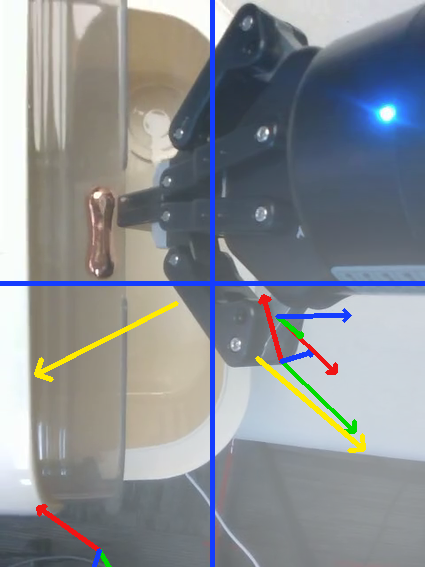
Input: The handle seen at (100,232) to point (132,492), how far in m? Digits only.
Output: 1.223
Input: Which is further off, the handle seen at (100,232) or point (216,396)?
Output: point (216,396)
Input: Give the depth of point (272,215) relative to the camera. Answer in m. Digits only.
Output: 0.139
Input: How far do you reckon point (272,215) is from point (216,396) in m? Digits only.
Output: 0.283
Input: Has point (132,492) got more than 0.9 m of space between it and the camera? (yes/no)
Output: yes
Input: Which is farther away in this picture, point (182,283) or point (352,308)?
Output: point (352,308)
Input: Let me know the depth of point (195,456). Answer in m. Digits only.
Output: 0.392
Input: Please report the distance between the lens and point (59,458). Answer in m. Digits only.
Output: 0.267
